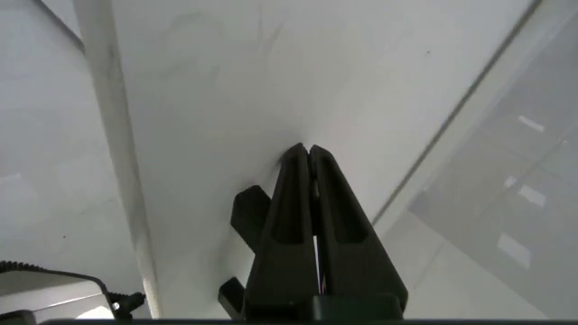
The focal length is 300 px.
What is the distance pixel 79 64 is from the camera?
0.797 metres

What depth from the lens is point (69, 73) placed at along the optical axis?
0.784 metres
